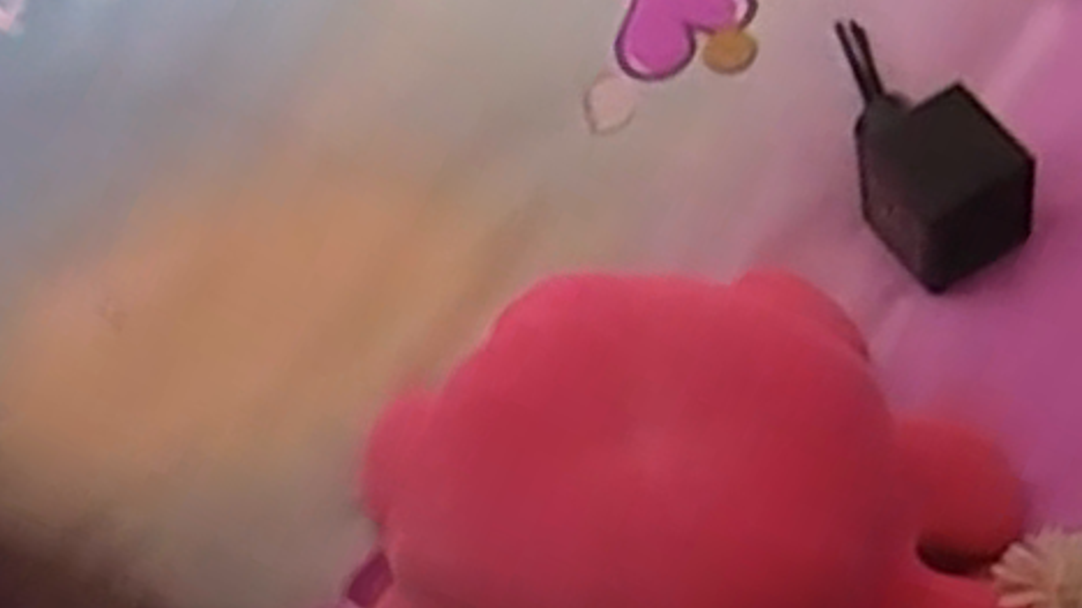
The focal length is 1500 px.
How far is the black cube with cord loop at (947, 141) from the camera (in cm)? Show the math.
Opposite edges: (834, 26), (1028, 239)
Actual size: about 10.3 cm
Apparent size = sqrt((1028 - 834)^2 + (239 - 26)^2) = 288 px
Distance = focal length * actual size / apparent size = 1500 * 10.3 / 288 = 53.6 cm
